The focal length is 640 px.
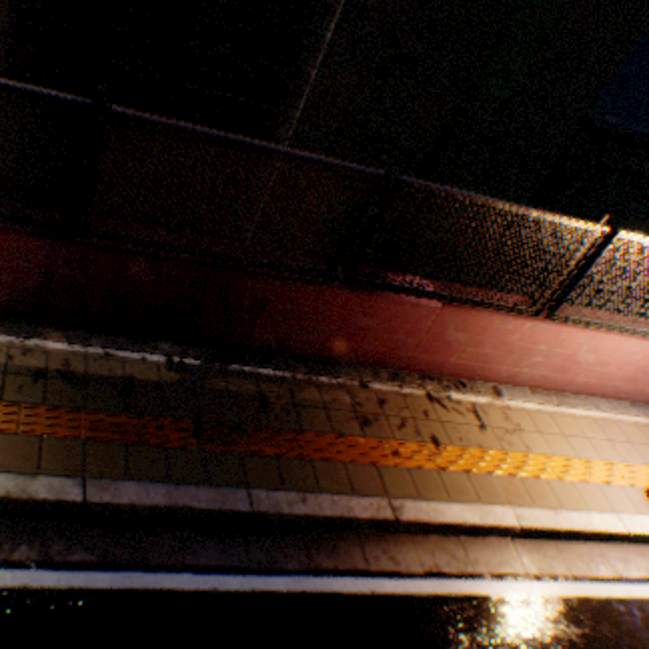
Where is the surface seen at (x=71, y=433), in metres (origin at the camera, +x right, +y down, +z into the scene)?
(-2.10, 0.91, 5.00)

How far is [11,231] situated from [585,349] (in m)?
6.52

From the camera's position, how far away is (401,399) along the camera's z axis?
7.24m

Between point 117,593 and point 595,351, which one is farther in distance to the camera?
point 595,351

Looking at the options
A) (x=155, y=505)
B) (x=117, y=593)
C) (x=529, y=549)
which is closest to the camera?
(x=117, y=593)

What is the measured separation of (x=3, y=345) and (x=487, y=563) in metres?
4.89

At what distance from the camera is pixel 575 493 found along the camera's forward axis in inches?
285

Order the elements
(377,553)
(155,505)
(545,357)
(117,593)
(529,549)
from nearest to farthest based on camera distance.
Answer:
(117,593) < (155,505) < (377,553) < (529,549) < (545,357)

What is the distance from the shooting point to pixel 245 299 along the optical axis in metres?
6.27

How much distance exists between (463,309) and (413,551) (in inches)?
103

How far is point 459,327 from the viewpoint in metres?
7.34

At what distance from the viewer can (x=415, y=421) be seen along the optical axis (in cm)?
705

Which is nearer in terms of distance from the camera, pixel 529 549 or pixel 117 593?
pixel 117 593

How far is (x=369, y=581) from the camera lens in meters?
5.47

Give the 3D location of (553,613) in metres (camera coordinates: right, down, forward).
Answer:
(2.00, 2.62, 6.09)

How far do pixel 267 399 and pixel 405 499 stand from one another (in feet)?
5.22

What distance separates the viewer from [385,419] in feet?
22.5

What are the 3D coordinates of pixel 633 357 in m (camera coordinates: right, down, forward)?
(3.65, 0.43, 8.51)

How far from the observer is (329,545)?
5552 mm

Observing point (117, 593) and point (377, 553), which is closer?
point (117, 593)

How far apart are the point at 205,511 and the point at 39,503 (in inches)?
51.7

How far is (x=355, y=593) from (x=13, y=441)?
3.05 m

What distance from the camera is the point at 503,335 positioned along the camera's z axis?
300 inches
